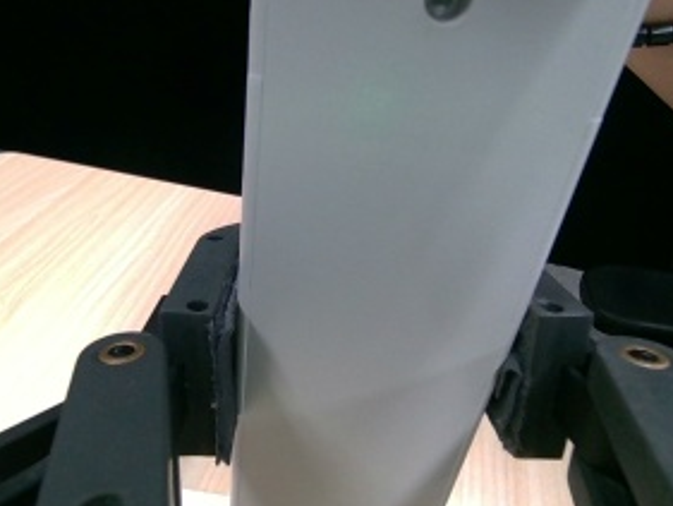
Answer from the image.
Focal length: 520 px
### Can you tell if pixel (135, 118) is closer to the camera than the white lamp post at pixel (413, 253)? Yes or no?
No

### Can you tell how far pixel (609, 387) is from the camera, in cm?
~7 cm

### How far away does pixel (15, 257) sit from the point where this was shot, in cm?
~42 cm

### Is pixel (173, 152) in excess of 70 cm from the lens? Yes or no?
Yes

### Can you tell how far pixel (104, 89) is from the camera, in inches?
~46 in

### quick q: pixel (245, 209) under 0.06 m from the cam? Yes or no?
No

